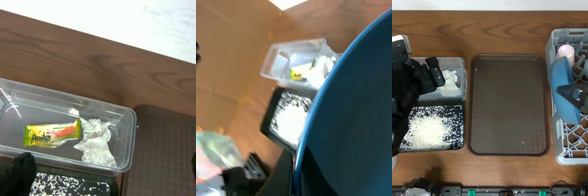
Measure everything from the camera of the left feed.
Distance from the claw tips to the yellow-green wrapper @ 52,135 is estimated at 36 centimeters.
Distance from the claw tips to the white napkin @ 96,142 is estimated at 32 centimeters.
